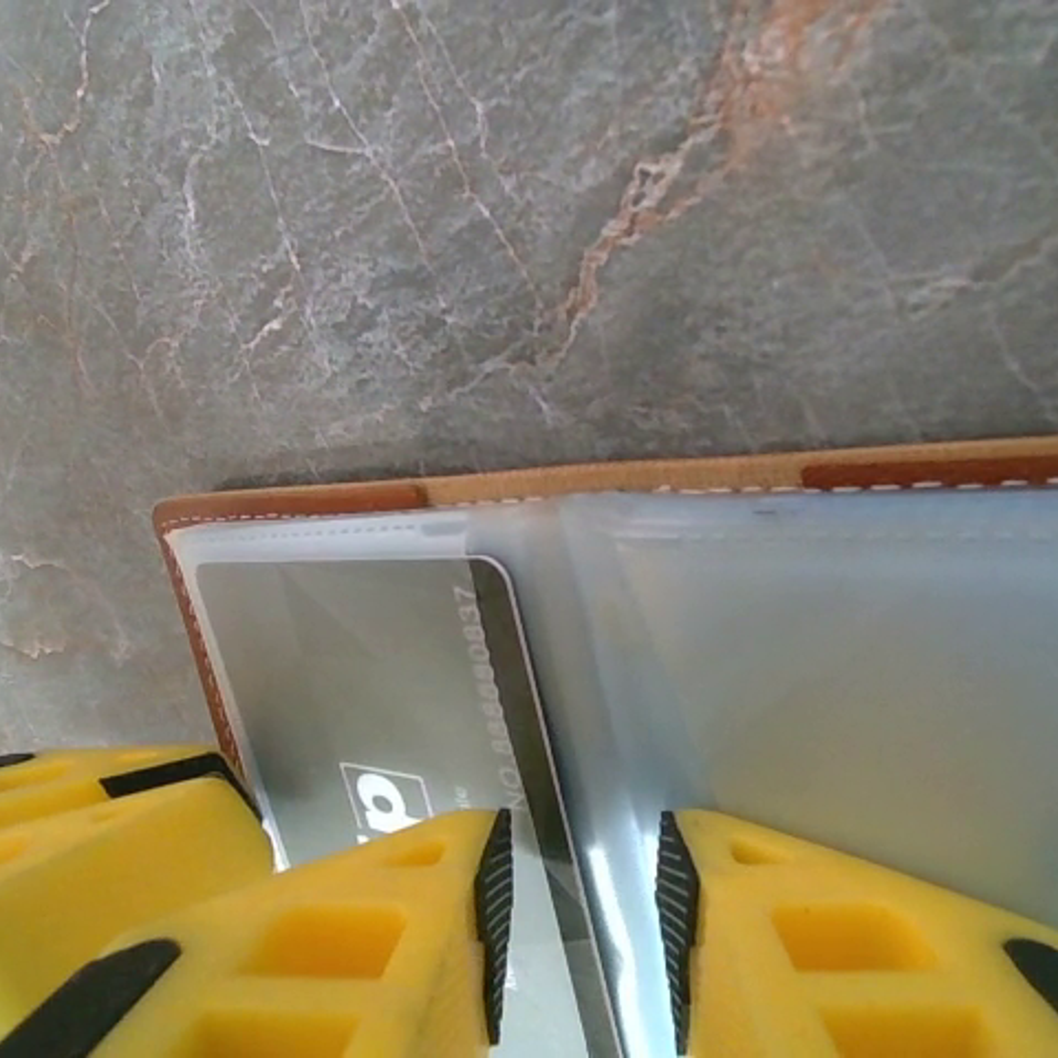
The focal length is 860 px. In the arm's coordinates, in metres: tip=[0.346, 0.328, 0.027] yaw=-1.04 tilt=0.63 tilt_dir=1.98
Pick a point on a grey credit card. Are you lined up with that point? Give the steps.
Grey credit card: pixel (380, 677)
Where the gripper would land if lowered vertically: (589, 845)
Error right in the image ~ -0.028 m
Error up in the image ~ 0.013 m
Image right, in the arm's axes = (cos(yaw), sin(yaw)) = (cos(-1.04), sin(-1.04)) = (0.506, -0.862)
Image up, in the arm's axes = (-sin(yaw), cos(yaw)) = (0.862, 0.506)
Move = error right * image right + error up * image up = -0.028 * (0.506, -0.862) + 0.013 * (0.862, 0.506) = (-0.003, 0.031) m
Target = tip + move = (0.346, 0.328) + (-0.003, 0.031) = (0.343, 0.359) m
Length of the move = sqrt((-0.003)**2 + 0.031**2) = 0.031 m
Lined up (within 0.02 m)? 0.031 >= 0.02, so no
